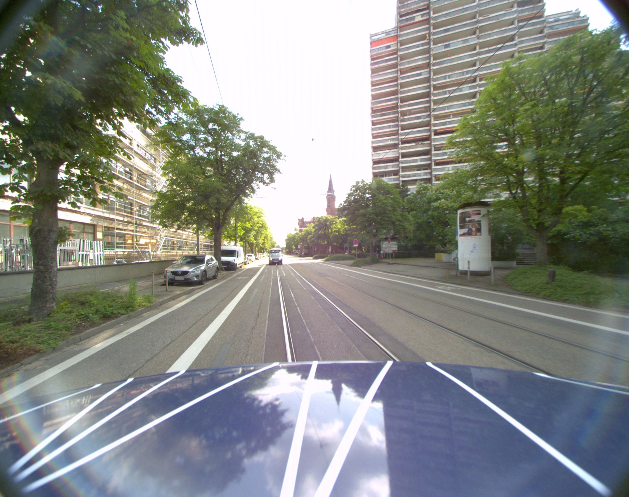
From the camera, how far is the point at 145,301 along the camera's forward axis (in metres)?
6.85

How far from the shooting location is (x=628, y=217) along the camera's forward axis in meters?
11.5

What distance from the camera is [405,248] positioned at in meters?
39.2

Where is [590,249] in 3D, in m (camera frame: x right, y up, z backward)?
(13.90, 0.08, -11.17)

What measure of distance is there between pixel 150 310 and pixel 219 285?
17.4 feet

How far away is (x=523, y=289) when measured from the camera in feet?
27.9

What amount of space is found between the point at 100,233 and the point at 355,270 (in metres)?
26.2

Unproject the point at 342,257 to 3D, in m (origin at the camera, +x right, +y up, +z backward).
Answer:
(4.41, -1.15, -36.85)

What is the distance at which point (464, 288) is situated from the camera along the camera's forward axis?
30.6 ft

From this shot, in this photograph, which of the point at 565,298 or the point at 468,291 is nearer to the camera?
the point at 565,298

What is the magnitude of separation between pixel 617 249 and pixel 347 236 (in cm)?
4077

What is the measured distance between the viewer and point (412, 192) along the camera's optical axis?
33198 millimetres

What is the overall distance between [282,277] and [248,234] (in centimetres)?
2278

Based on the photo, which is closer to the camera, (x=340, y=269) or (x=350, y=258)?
(x=340, y=269)

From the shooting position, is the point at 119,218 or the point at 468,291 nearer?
the point at 468,291

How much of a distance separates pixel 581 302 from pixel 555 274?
2660mm

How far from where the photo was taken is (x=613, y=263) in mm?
10461

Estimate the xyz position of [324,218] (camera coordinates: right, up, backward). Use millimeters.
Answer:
(2056, 7526, -51260)

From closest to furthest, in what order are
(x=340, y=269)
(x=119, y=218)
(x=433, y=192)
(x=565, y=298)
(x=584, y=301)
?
1. (x=584, y=301)
2. (x=565, y=298)
3. (x=340, y=269)
4. (x=119, y=218)
5. (x=433, y=192)

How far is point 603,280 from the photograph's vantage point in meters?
6.63

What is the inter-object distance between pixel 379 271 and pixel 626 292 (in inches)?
452

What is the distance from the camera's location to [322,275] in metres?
16.0

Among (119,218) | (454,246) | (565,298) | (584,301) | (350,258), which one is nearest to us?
(584,301)
